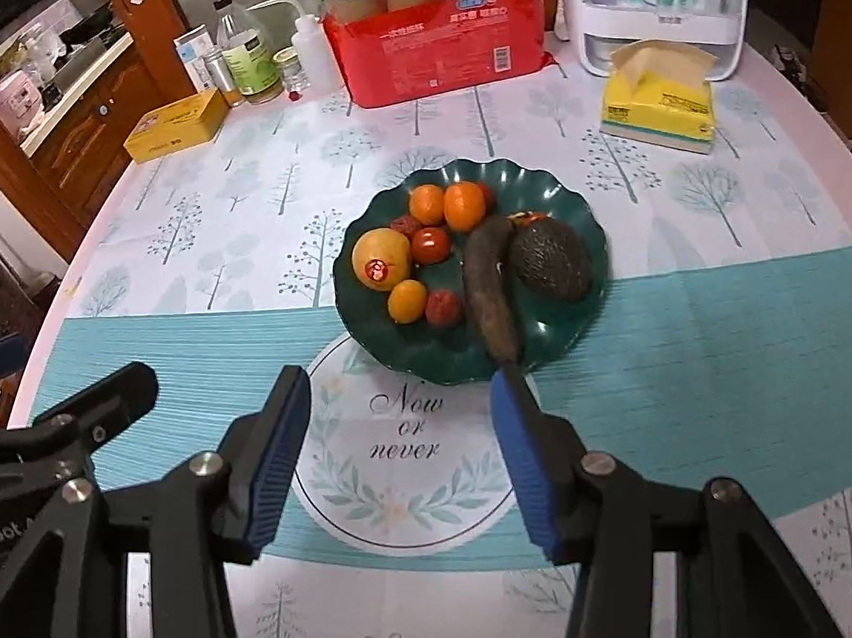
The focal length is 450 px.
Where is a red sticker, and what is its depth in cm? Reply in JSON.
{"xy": [376, 270], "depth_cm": 38.1}
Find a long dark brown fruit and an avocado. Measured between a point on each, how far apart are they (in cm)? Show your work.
Long dark brown fruit: pixel (491, 293), depth ≈ 34.5 cm
Avocado: pixel (551, 260), depth ≈ 33.6 cm
Difference across the image ≈ 5.2 cm
Depth difference = 34.5 − 33.6 = 0.9 cm
Distance = √(difference across the image² + depth difference²) = √(5.2² + 0.9²) = 5.3 cm
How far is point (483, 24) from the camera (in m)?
0.519
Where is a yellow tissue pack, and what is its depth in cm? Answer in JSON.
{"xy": [658, 104], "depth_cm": 41.9}
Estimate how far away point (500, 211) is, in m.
0.437
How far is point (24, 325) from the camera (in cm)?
114.2
